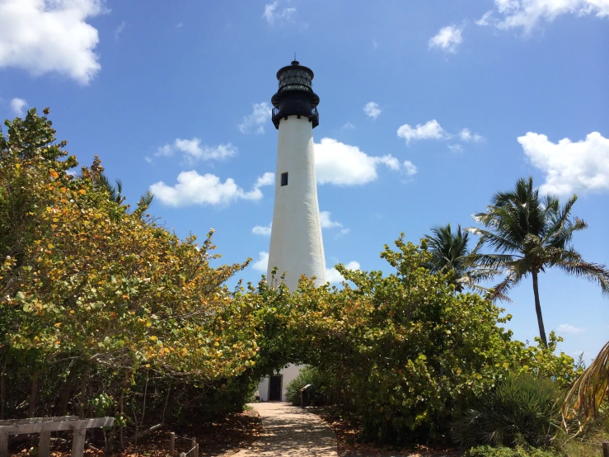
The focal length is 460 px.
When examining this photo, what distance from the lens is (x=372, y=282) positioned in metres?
11.7

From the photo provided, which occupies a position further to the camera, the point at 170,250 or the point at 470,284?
the point at 470,284

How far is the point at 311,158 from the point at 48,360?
19.0 meters

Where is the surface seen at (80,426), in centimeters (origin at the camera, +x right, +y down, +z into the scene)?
(-342, 301, 694)

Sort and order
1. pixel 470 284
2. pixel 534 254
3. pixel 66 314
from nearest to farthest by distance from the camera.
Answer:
pixel 66 314
pixel 534 254
pixel 470 284

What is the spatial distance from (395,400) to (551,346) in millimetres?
4494

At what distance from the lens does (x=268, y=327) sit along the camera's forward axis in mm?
12844

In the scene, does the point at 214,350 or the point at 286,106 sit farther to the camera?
the point at 286,106

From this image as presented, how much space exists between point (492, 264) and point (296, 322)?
12059mm

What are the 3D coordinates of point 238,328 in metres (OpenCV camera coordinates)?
(-1.54, 2.33, 10.61)

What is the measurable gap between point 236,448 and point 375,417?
345 cm

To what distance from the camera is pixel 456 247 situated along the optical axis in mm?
25078

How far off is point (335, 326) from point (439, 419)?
123 inches

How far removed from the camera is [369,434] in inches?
449

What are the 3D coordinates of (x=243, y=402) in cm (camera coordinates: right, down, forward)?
(-175, 498, 1305)

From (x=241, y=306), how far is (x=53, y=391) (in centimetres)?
426

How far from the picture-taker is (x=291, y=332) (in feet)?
39.7

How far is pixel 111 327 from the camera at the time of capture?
23.8ft

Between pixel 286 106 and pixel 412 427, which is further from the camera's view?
pixel 286 106

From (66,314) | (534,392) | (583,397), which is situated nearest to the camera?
(583,397)

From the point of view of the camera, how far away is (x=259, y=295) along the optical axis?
40.8 ft

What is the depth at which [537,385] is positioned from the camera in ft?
30.6

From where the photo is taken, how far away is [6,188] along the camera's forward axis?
8.50m
